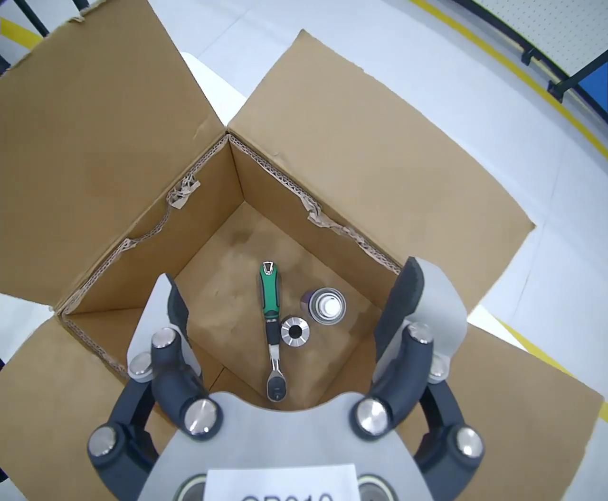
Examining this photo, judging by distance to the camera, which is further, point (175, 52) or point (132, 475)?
point (175, 52)

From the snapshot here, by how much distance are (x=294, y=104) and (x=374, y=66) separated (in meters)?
1.429

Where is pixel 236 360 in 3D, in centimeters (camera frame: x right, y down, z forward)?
(-8.6, 16.0, 33.8)

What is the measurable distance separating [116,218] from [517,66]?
2.389 metres

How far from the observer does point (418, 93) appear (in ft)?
4.020

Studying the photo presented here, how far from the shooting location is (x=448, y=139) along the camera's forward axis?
0.705ft

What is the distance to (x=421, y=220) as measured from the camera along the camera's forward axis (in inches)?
8.51

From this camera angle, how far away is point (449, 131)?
1.200 m

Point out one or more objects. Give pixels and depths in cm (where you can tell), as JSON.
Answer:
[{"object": "purple spray can", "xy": [327, 306]}, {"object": "short metal socket", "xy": [295, 334], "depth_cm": 30.4}, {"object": "green-handled ratchet wrench", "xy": [270, 327], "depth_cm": 32.8}]

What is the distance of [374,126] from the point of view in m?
0.217

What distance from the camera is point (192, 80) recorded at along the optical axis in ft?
0.583

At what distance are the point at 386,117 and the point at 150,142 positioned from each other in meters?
0.212

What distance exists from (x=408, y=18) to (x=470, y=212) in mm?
1927

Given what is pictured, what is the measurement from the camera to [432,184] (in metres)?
0.215

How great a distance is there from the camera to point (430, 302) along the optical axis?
0.079 meters

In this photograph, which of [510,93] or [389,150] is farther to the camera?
[510,93]

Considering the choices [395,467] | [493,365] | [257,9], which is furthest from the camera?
[257,9]

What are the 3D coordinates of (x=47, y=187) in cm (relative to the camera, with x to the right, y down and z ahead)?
(-16.3, -4.3, 14.3)
